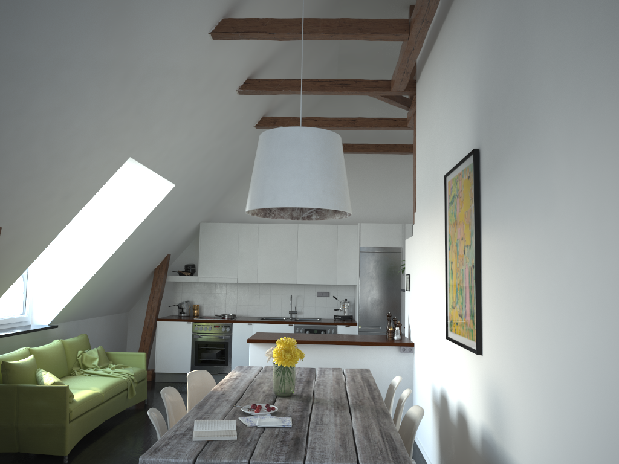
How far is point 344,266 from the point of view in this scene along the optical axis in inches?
317

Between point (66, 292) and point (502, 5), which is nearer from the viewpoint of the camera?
point (502, 5)

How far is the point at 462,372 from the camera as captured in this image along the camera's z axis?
343cm

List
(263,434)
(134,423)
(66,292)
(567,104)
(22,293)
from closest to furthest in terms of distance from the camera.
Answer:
(567,104) → (263,434) → (134,423) → (66,292) → (22,293)

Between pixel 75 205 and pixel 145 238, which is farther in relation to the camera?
pixel 145 238

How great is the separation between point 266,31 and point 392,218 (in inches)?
188

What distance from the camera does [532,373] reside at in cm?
227

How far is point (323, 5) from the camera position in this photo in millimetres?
5907

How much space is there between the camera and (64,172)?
409 centimetres

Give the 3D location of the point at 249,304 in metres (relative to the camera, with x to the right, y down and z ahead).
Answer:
(-0.95, 1.16, 8.51)

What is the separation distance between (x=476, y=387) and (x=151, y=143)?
3480 mm

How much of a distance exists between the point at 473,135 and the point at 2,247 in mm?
3551

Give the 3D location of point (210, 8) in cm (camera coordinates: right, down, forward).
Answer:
(-76, -170, 409)

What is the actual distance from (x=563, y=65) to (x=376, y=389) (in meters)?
2.45

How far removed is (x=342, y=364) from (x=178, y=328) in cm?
325

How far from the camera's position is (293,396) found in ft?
11.2

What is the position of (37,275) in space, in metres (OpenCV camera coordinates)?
(-3.13, 0.50, 6.17)

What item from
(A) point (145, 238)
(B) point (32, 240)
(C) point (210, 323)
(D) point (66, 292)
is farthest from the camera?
(C) point (210, 323)

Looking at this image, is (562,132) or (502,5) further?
(502,5)

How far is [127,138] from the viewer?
177 inches

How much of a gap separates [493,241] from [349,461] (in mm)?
1359

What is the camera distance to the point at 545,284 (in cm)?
215

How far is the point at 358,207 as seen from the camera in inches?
338
